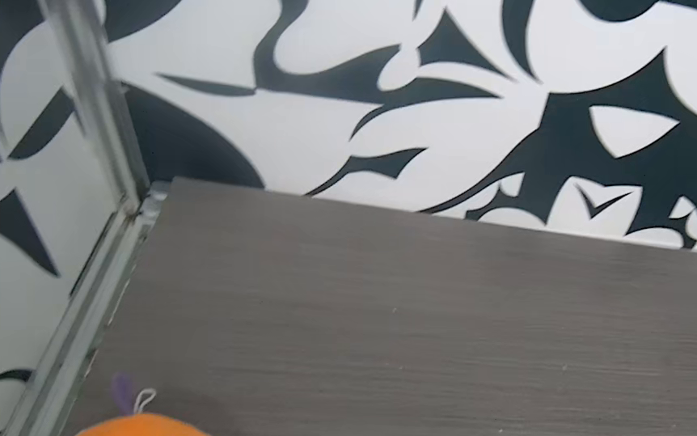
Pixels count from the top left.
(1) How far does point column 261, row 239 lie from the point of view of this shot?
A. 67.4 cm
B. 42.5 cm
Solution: A. 67.4 cm
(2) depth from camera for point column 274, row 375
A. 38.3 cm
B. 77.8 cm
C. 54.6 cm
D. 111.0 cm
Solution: C. 54.6 cm
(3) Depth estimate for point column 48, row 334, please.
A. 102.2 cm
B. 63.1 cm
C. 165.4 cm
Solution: B. 63.1 cm
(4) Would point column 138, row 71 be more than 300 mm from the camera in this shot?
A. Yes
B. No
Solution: A. Yes
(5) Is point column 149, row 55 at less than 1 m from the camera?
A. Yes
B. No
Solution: A. Yes
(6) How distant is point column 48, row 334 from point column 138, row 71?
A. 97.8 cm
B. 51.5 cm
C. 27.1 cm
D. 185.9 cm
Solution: C. 27.1 cm
